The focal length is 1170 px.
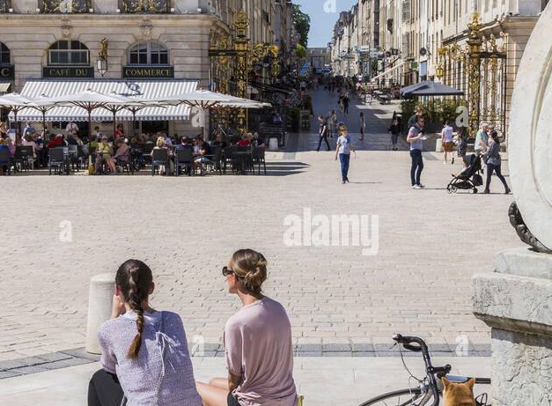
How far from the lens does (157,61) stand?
49.2 metres

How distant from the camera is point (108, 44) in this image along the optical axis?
4882cm

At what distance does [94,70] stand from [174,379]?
43724 mm

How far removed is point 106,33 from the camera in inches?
1924

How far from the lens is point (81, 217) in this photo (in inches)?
846

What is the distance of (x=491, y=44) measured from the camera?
56224mm

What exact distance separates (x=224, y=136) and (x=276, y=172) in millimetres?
8558

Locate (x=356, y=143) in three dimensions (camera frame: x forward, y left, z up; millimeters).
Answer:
(54084, -3693, 2749)

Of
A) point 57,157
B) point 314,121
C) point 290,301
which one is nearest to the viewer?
point 290,301

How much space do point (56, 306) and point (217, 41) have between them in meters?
42.0

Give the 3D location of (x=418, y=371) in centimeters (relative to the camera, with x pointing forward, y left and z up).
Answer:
(867, -106, -126)

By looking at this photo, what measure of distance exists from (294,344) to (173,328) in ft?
11.6

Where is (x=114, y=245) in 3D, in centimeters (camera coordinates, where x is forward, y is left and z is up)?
(1682, 231, -61)

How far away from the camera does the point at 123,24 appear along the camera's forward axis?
48.8 m

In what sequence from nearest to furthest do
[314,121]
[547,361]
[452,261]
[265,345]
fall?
[547,361]
[265,345]
[452,261]
[314,121]

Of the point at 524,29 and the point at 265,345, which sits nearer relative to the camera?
the point at 265,345

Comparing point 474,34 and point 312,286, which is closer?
point 312,286

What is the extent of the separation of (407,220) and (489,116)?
35.6 metres

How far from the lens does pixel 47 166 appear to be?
3774cm

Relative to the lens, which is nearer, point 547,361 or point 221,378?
point 547,361

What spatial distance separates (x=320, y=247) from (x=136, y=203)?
8966mm

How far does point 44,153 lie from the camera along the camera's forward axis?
125 feet

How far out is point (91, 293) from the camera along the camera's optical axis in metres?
9.62
